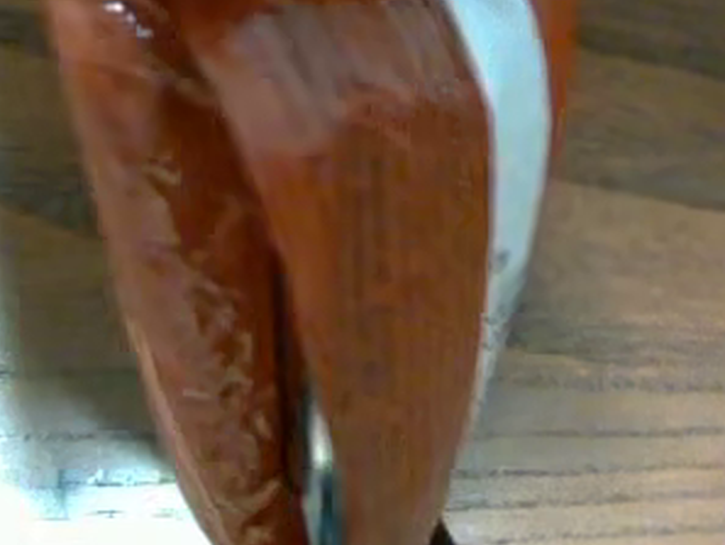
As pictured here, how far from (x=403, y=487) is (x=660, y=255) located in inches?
1.72

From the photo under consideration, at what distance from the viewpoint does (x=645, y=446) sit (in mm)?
104

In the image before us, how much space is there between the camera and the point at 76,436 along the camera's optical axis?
0.295 ft

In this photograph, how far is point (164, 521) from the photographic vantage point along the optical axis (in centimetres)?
9.6

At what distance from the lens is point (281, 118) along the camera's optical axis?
63mm

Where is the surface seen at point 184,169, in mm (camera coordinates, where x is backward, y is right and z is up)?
(-66, -15, 9)

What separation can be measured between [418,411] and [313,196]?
0.071 ft

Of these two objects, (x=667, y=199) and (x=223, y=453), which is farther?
(x=667, y=199)

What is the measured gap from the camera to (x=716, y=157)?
90 mm

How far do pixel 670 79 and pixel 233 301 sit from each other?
0.053 metres

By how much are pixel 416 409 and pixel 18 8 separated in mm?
52

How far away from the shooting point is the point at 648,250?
0.093 meters

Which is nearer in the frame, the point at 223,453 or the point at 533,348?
the point at 223,453

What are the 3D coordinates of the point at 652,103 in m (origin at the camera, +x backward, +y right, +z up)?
(-0.086, 0.031, 0.018)

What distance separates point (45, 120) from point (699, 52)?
0.068m

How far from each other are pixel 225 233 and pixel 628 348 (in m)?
0.055

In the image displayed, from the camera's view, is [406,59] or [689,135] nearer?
[406,59]

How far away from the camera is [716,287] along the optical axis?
96mm

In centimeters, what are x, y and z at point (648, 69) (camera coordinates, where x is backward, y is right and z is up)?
(-8.5, 3.0, 2.1)

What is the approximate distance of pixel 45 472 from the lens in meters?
0.091

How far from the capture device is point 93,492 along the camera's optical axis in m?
0.093
